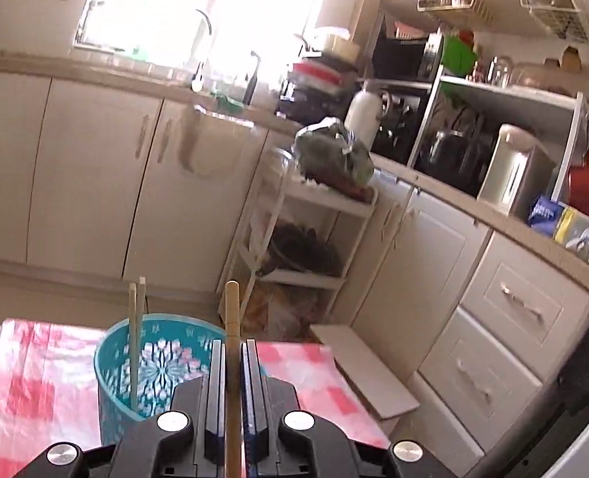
The range from the camera to the point at <93, 28> is 1238 millimetres.
In this image, the depth of the point at <31, 220> is roughly 956 millimetres.
The actual distance between the point at <31, 220> and the point at <192, 153> is close to 608 millimetres.
From the viewpoint, the point at <192, 153> is farther than the point at <489, 332> by approximately 246 millimetres.
The point at <250, 312> has a depth from the camera of 1171 millimetres.
